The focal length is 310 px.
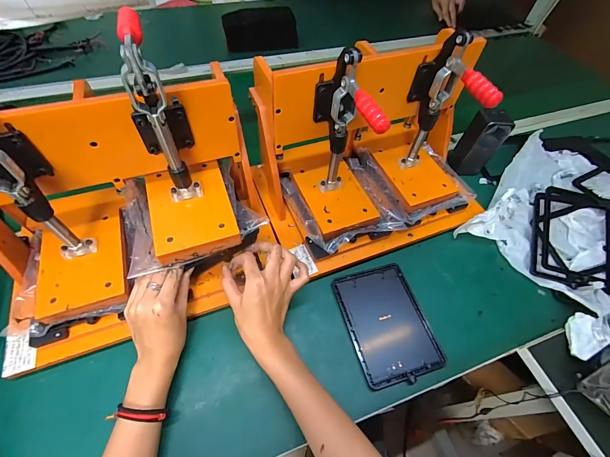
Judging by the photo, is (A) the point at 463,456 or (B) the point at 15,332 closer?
(B) the point at 15,332

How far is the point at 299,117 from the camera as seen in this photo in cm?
42.8

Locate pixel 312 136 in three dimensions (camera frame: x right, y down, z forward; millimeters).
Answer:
(11, -138, 457)

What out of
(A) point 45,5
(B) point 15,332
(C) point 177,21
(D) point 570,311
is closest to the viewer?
(A) point 45,5

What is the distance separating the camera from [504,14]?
3.596ft

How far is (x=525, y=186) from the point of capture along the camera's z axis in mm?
609

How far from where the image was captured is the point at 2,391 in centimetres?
38.4

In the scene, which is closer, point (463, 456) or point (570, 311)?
point (570, 311)

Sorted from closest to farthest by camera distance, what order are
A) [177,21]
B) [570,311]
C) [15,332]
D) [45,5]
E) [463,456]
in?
1. [45,5]
2. [15,332]
3. [570,311]
4. [463,456]
5. [177,21]

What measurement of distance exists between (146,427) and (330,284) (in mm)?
293

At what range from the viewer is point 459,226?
0.544 meters

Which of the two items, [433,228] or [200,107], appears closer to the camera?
[200,107]

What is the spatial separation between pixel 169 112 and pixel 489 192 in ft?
1.933

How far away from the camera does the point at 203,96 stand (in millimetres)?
353

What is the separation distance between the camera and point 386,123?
33.0cm

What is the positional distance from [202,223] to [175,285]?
0.085 meters

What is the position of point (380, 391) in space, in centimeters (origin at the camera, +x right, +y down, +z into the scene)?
(9.9, 21.6, 40.6)

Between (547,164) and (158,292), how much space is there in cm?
73.9

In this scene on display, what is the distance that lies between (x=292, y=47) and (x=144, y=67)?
0.742 m

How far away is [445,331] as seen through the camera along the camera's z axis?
1.513ft

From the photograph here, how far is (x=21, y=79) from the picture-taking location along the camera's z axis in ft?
2.545

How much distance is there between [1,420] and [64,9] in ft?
1.573

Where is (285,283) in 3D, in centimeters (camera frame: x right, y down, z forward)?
(-2.5, 7.2, 40.6)
